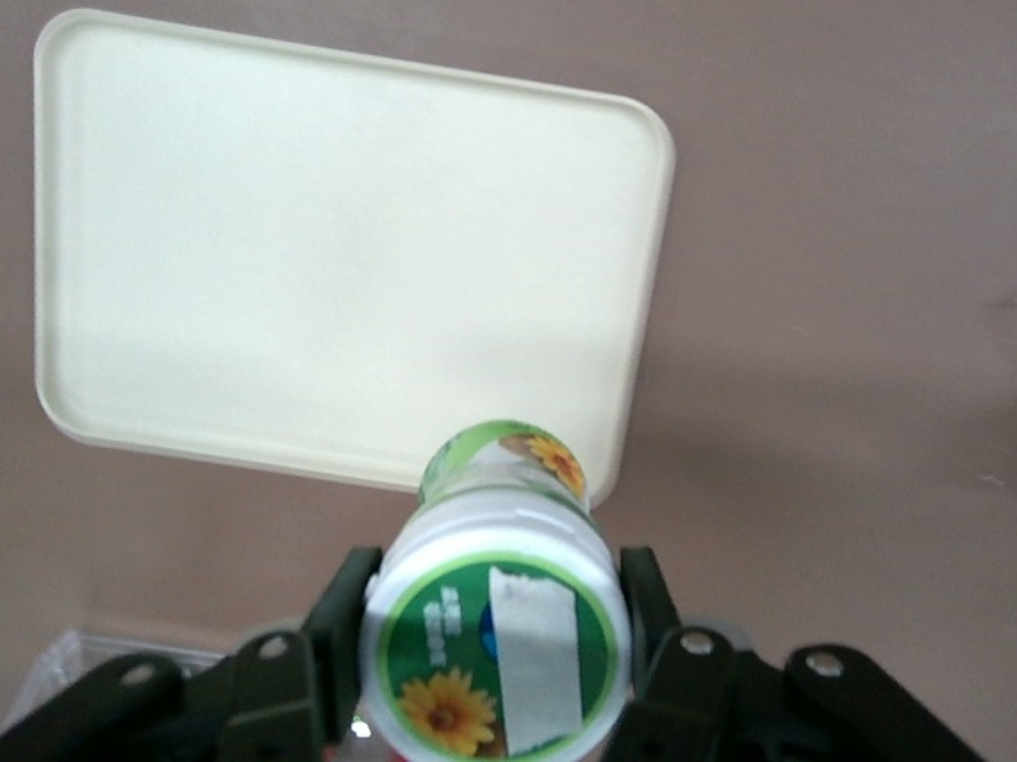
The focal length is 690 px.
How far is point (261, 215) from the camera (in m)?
0.43
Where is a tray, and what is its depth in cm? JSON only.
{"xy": [343, 245], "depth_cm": 43.2}
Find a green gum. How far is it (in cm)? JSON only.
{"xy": [496, 611], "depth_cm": 12.9}
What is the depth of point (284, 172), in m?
0.42
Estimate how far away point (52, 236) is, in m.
0.43
